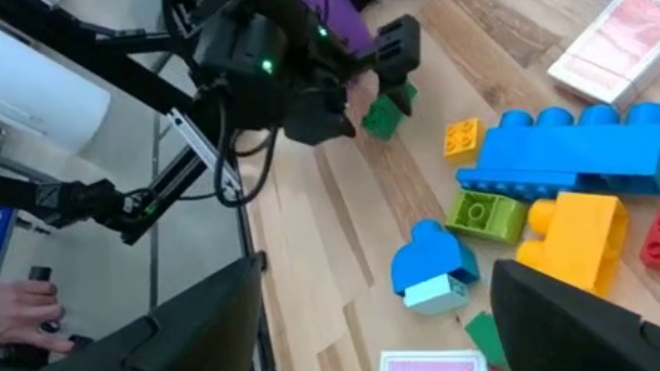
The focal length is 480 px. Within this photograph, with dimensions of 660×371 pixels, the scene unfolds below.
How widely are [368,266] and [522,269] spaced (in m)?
0.371

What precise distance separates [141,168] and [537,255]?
3245mm

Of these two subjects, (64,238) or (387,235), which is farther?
(64,238)

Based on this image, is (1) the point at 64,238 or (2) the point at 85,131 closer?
(1) the point at 64,238

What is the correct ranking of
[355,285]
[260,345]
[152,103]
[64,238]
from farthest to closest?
1. [64,238]
2. [152,103]
3. [260,345]
4. [355,285]

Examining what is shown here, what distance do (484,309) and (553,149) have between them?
13.0 centimetres

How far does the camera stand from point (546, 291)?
86mm

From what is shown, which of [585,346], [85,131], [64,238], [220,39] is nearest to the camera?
[585,346]

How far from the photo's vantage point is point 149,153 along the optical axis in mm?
3286

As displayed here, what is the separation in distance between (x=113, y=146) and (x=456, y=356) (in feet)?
13.134

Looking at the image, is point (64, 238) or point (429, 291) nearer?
point (429, 291)

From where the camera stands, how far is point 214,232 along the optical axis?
7.789 ft

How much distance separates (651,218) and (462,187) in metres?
0.138

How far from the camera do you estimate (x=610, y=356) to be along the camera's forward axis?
0.066 m

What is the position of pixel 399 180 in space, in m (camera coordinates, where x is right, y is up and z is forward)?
(0.070, 0.005, 0.486)

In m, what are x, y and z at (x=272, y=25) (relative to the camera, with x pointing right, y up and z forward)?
(-0.043, 0.119, 0.365)

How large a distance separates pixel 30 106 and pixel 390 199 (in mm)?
4338

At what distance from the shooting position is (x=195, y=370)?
2.73 inches

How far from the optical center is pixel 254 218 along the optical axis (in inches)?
25.01

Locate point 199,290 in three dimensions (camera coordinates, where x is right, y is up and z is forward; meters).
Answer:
(-0.023, -0.019, 0.087)

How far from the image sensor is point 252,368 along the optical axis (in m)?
0.491

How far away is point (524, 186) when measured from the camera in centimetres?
35.8

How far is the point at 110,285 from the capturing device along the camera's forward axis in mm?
2898
